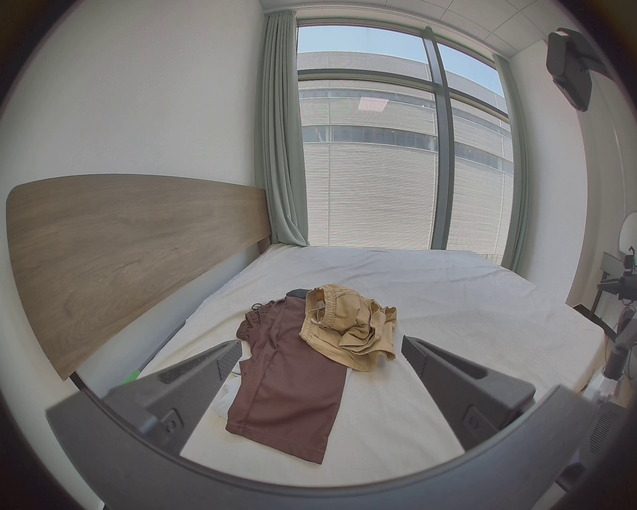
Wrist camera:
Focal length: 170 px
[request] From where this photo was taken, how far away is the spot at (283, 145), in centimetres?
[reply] 119.2cm
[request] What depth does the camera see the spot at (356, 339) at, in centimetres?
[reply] 40.9cm
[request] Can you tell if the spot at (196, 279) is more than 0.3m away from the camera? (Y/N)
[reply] Y
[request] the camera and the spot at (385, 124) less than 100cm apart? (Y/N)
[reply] N
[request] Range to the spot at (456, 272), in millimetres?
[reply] 904mm
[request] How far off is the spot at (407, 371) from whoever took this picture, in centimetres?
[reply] 34.2cm
